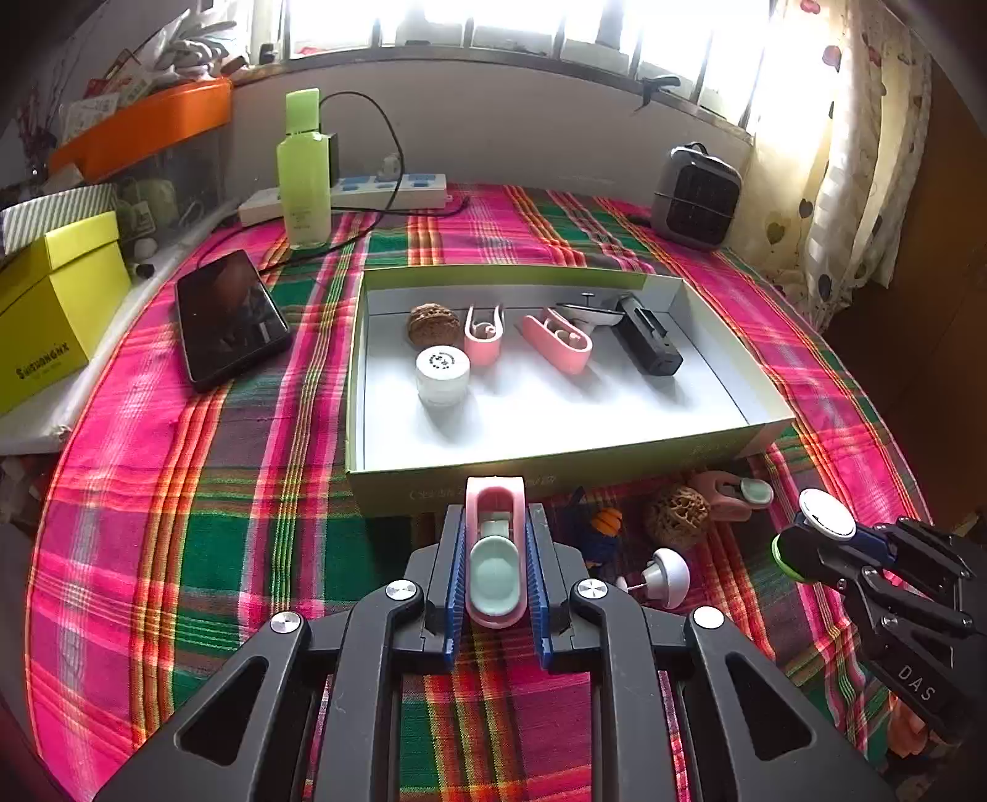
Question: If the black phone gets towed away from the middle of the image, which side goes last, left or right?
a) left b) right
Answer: b

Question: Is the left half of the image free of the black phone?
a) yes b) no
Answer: b

